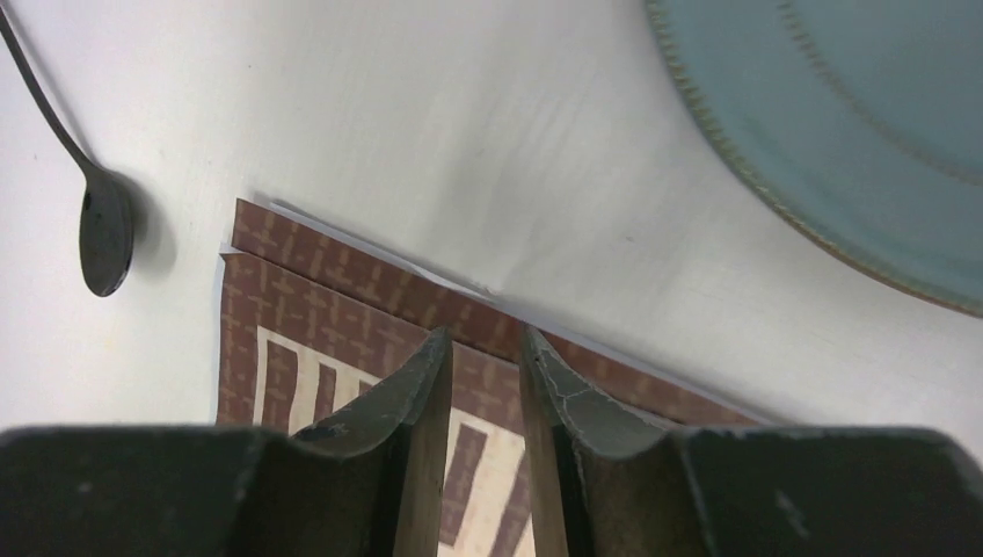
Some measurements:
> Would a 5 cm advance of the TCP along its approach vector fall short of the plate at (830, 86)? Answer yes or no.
No
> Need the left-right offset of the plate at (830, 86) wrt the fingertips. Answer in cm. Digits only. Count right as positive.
8.2
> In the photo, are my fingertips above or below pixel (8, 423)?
Above
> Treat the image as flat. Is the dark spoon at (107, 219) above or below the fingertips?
Above
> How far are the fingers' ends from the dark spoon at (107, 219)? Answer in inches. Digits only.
6.8
